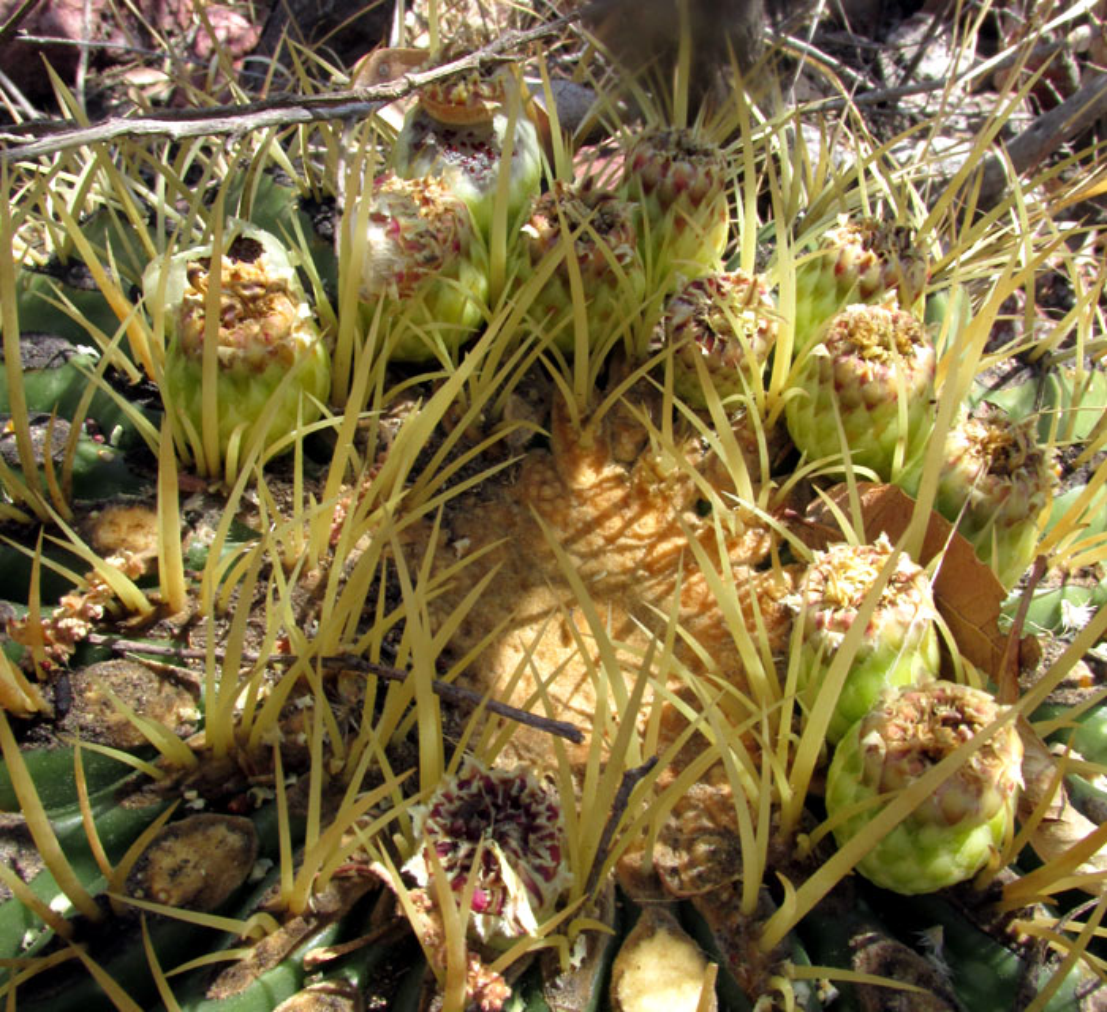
Prompt: What's the spatial distance between the green cactus fruit at (244, 336) and the purple dried flower at (495, 846) (centimeters)? Format: JSON
Response: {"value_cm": 11.2}

Prompt: distance the thin brown stick at (361, 666) and the brown dried leaf at (952, 577)
Give it in centimeters. Format: JSON
Response: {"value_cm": 11.5}

Prompt: What's the depth to the brown dried leaf at (952, 577) (centimeters)? Format: JSON
Response: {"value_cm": 29.2}

Prompt: From where this photo was taken, how far away is the green cactus fruit at (244, 336) (centimeters)? Format: JSON
Response: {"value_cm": 29.0}

